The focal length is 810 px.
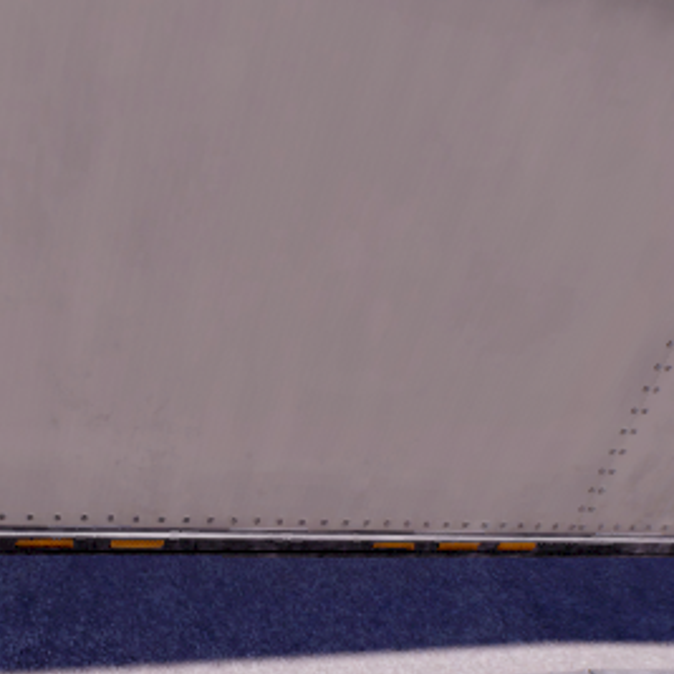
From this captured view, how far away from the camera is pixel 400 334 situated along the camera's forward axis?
3.71 meters

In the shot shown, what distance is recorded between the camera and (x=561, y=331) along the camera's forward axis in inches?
161

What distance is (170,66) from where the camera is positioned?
2895 millimetres

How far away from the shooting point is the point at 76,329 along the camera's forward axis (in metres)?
3.06

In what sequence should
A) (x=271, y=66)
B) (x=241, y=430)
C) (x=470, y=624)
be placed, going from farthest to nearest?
1. (x=470, y=624)
2. (x=241, y=430)
3. (x=271, y=66)

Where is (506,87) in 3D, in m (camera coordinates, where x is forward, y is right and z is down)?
(3.48, 0.59, -0.88)

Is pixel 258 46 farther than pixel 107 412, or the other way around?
pixel 107 412

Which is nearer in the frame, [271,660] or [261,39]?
[261,39]

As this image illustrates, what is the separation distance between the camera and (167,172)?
3012 millimetres

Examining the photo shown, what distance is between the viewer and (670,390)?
14.9 ft

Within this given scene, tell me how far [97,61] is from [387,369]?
1739 millimetres

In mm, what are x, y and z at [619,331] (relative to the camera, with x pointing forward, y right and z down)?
(4241, 1293, 30)

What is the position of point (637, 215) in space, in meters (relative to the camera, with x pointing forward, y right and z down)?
(4.00, 1.25, -0.46)

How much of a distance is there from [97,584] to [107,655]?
67 cm

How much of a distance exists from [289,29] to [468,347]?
1574mm

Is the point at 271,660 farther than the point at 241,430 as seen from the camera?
Yes

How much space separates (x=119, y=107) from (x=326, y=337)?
48.9 inches

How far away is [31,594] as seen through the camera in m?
4.57

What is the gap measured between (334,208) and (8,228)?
124cm

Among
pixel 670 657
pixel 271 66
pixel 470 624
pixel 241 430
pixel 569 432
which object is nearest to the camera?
pixel 271 66

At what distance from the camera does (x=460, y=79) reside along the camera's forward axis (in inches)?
133

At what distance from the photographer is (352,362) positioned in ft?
12.0

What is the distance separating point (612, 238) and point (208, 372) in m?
1.88
